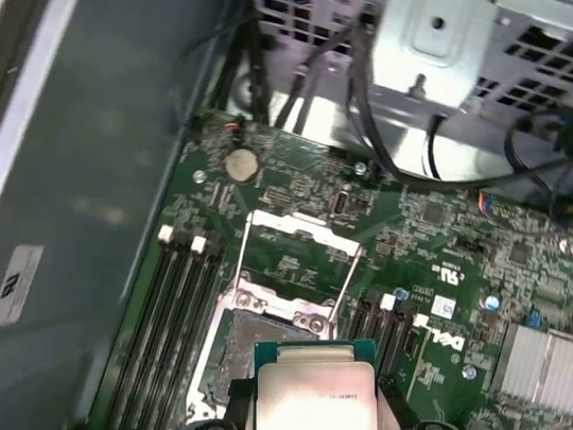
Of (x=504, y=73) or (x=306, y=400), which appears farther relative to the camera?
(x=504, y=73)

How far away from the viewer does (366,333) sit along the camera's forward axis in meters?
0.250

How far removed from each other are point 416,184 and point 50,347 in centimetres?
21.1

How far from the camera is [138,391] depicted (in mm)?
251

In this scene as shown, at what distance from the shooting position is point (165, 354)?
25.1 centimetres

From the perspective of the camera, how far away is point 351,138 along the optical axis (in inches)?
11.10

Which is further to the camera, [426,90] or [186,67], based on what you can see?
[186,67]

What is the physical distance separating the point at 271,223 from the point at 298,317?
0.060 meters

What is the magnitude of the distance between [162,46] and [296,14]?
0.088m

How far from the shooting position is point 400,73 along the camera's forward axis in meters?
0.186

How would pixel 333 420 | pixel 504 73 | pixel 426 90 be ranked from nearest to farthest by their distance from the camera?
pixel 333 420, pixel 426 90, pixel 504 73

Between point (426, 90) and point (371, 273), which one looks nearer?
point (426, 90)

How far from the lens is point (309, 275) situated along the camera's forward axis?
0.848ft

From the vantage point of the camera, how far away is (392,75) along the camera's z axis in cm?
18.6

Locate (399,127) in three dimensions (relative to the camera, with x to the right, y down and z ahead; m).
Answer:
(0.076, -0.058, 0.282)

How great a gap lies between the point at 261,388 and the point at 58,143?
0.371 ft

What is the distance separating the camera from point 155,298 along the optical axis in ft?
0.837

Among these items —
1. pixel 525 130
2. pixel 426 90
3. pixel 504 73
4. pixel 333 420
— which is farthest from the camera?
pixel 525 130

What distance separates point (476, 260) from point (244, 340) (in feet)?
0.494

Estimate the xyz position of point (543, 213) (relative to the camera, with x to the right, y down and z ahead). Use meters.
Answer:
(0.168, -0.001, 0.270)

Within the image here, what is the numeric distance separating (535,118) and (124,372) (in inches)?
12.15

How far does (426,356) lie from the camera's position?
25.2 centimetres

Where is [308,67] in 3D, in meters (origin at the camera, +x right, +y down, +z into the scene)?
(0.015, -0.099, 0.285)
